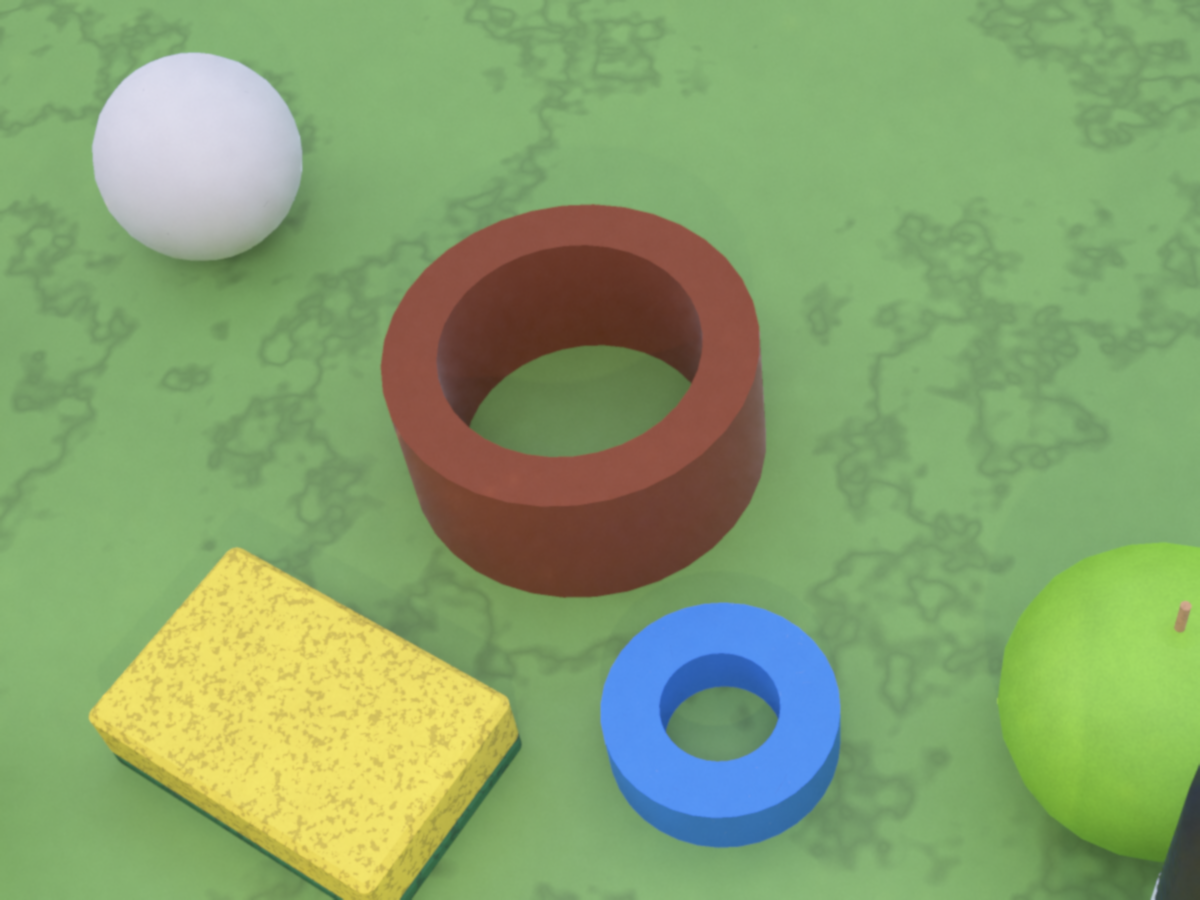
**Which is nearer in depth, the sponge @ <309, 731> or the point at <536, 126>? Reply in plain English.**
Closer: the sponge @ <309, 731>

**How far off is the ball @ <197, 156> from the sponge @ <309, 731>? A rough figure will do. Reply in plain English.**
~19 centimetres

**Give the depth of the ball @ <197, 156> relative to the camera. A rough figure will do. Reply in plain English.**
Its depth is about 59 centimetres.

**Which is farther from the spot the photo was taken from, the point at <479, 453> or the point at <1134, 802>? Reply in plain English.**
Probably the point at <479, 453>.

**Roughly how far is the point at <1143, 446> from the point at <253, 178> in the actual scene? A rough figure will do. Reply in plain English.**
~28 centimetres

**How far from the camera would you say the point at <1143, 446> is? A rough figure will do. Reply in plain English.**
The depth is 56 centimetres.

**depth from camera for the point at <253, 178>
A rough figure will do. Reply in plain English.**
Around 60 centimetres.

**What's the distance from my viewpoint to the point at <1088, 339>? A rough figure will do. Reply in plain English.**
It's about 58 centimetres away.

